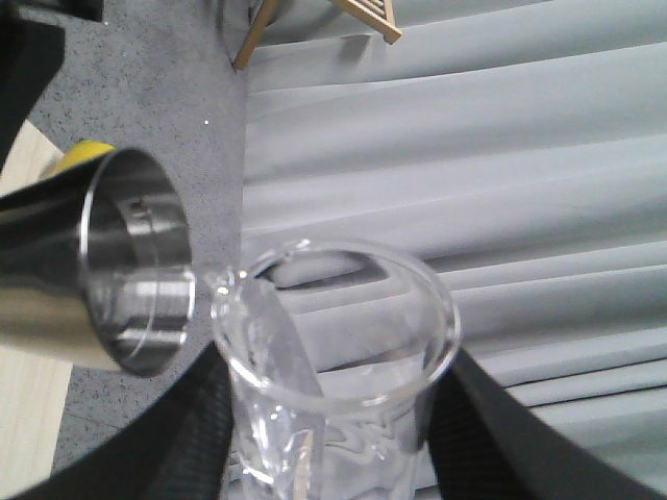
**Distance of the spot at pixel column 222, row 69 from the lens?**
I'd say 0.772 m.

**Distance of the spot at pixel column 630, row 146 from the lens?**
I'd say 0.724 m.

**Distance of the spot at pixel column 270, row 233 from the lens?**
I'd say 0.742 m.

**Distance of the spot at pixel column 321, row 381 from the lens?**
I'd say 0.132 m.

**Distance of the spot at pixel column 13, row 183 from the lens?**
I'd say 0.309 m.

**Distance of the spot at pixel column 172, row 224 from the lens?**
I'd say 0.117 m.

